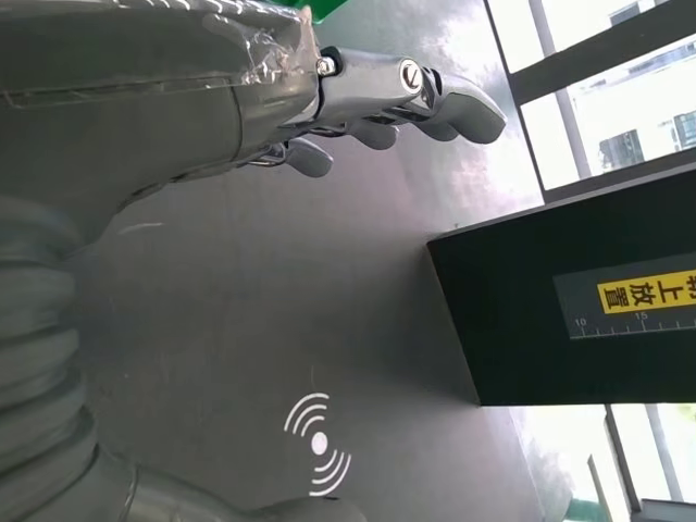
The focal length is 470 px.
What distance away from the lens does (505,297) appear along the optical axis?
0.344 meters

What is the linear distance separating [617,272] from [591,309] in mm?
32

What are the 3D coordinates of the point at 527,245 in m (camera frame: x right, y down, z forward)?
(0.127, -0.011, 0.321)

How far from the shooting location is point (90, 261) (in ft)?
0.618

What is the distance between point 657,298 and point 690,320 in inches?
0.84

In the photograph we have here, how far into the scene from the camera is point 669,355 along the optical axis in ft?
0.909

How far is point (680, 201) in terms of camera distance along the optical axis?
251 millimetres

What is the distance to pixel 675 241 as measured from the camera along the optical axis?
0.844 feet

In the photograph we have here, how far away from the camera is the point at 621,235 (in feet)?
0.911

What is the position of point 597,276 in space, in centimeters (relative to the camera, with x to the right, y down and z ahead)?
(16.4, 1.0, 29.4)

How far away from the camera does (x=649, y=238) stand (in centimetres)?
26.6

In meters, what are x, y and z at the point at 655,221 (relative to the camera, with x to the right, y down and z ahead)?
(0.183, -0.024, 0.262)

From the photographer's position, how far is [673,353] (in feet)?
0.904

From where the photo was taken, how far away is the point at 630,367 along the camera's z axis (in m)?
0.296
